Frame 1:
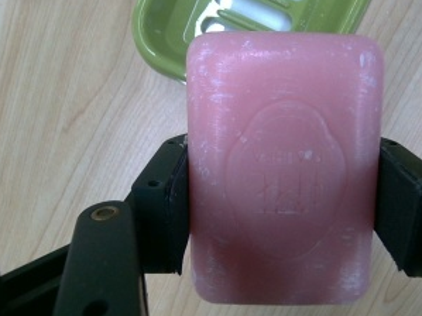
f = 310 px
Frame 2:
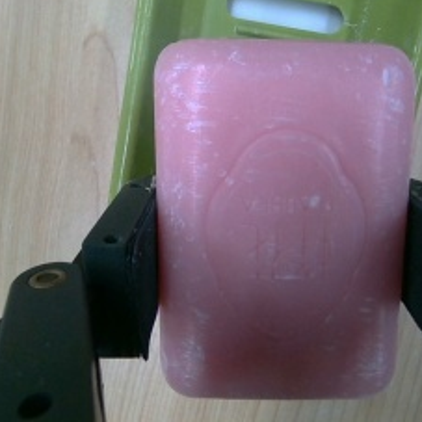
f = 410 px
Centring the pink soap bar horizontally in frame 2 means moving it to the left.
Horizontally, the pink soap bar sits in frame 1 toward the right.
